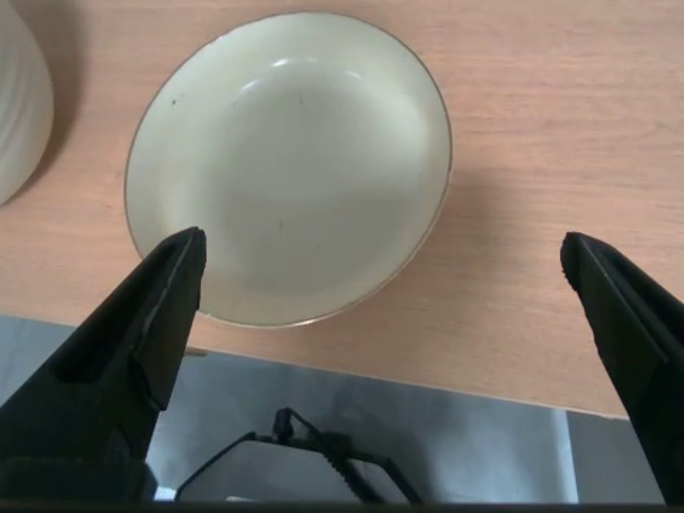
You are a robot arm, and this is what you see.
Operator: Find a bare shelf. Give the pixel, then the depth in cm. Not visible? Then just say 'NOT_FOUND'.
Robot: NOT_FOUND
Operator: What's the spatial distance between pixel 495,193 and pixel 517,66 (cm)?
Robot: 7.1 cm
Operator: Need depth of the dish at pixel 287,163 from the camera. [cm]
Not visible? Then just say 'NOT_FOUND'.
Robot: 23.2 cm
